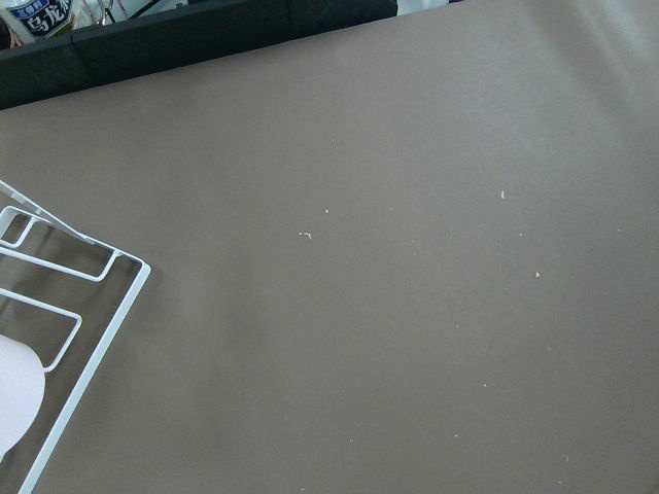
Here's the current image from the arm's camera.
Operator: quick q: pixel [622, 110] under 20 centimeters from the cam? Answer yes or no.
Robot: No.
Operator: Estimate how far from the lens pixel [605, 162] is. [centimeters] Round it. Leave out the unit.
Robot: 40
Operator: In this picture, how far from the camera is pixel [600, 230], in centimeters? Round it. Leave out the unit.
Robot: 38
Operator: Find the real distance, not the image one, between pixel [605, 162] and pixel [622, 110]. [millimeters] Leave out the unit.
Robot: 57
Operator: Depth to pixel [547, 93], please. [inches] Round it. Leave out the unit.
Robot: 17
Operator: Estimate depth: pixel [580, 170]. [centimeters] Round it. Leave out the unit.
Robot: 40
